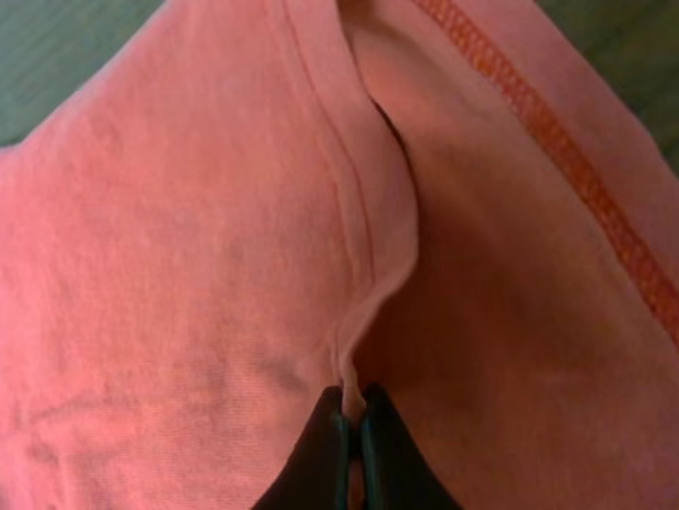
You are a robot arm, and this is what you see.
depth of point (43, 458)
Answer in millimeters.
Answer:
141
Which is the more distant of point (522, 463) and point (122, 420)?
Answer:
point (122, 420)
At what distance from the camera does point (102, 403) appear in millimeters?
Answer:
135
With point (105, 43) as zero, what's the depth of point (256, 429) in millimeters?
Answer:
-29
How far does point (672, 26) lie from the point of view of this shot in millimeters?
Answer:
86
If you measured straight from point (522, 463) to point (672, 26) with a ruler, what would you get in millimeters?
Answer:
91
